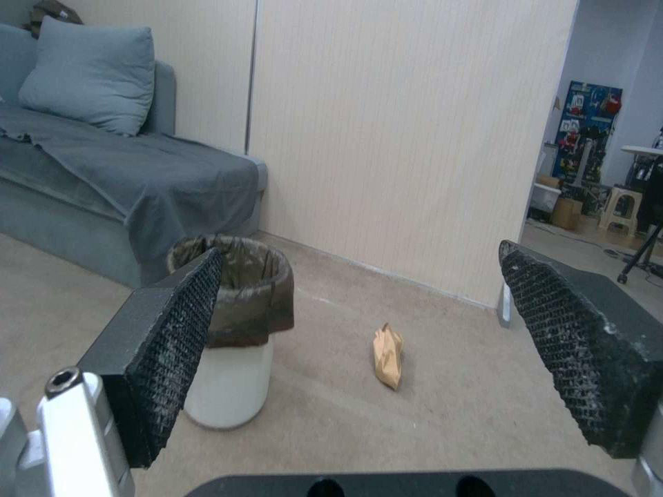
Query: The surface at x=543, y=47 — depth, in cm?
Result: 113.6cm.
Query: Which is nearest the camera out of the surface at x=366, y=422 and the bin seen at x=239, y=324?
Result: The bin seen at x=239, y=324.
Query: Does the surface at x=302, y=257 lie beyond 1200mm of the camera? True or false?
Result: True.
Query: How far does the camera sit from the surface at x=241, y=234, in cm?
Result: 153.6cm.
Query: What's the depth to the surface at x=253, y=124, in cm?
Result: 162.0cm.
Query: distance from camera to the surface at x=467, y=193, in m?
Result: 1.364m.
